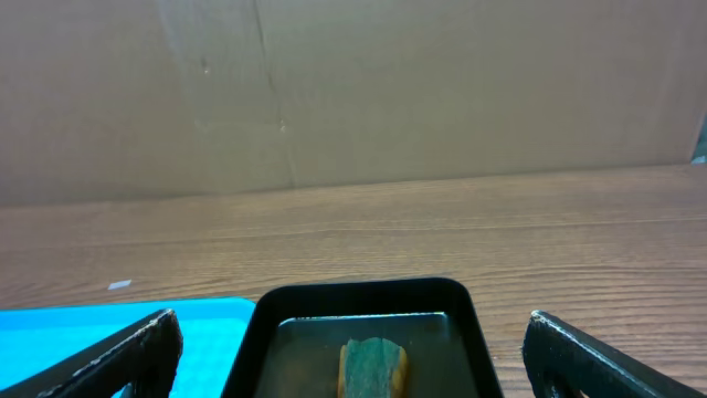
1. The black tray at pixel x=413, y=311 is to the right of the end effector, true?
Yes
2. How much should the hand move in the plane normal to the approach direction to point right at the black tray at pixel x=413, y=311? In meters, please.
0.059 to the right and 0.168 down
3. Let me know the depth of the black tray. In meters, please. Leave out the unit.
0.339
